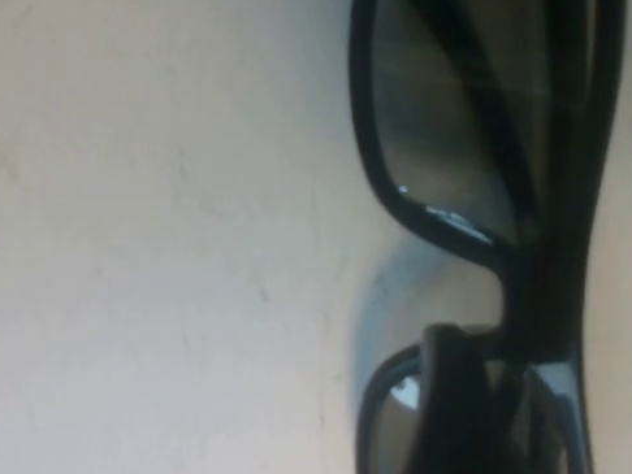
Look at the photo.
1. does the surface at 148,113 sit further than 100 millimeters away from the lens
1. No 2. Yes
2
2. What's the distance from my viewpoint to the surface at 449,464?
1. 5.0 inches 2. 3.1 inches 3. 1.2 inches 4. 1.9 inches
2
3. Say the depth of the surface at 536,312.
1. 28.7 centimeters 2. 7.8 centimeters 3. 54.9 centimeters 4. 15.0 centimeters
4
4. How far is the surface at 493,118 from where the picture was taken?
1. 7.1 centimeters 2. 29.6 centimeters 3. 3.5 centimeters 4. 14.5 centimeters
4
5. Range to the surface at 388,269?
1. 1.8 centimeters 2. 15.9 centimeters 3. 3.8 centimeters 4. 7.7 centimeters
2
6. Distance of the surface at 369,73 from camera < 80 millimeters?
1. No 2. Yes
1
